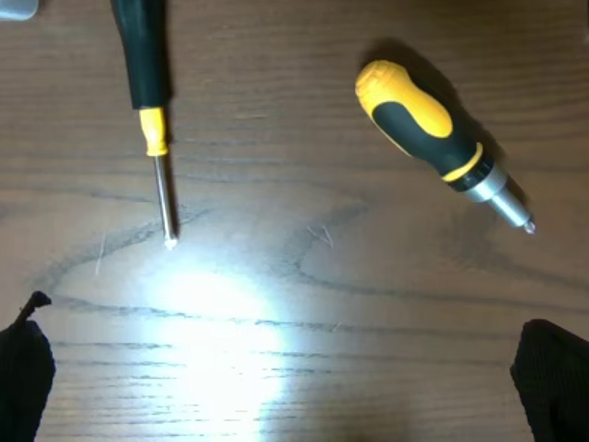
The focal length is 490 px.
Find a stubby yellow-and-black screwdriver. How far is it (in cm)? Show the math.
Location: (427, 131)
Edges: (434, 167), (468, 128)
Apparent size = √((468 − 434)² + (167 − 128)²) = 52 px
Real size ≈ 2.3 cm
Depth = focal length × real size ÷ apparent size = 490 × 2.3 ÷ 52 = 21.7 cm
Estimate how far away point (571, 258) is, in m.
0.255
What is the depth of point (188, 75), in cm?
25.0
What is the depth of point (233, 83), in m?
0.249
